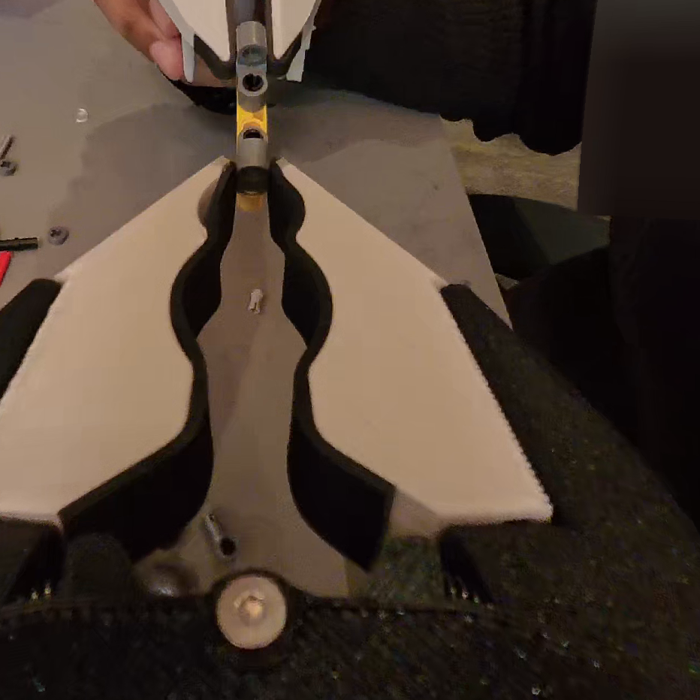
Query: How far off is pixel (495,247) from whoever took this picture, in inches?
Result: 19.0in
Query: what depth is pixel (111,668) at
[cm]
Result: 5.2cm
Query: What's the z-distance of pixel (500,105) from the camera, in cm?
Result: 38.5cm
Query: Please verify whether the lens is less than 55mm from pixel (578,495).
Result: No
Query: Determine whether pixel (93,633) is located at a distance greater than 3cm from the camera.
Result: Yes
